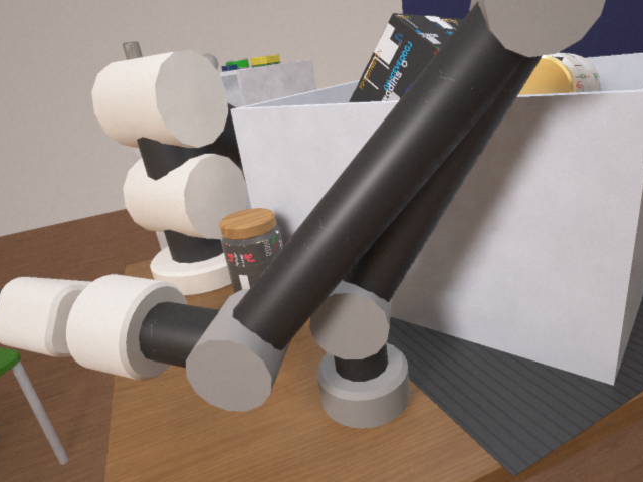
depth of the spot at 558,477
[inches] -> 49.6
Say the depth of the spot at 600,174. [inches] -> 11.5
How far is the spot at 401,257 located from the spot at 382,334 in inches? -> 2.2
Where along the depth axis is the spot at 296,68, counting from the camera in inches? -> 63.7
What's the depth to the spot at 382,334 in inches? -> 12.0
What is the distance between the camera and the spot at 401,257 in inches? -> 11.5
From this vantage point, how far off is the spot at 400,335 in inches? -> 17.3
